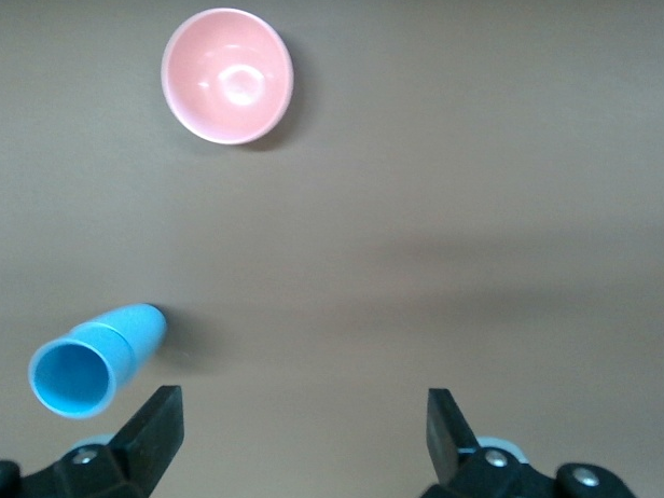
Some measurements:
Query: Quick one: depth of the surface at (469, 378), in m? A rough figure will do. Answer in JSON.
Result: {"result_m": 0.54}
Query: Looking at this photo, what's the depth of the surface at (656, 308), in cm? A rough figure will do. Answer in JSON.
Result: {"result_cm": 51}
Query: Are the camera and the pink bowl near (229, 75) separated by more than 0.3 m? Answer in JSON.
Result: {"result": true}
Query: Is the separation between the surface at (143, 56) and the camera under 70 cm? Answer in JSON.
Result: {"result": true}
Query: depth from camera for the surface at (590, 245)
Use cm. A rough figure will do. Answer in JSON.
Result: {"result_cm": 50}
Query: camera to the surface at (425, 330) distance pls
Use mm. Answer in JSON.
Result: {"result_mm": 531}
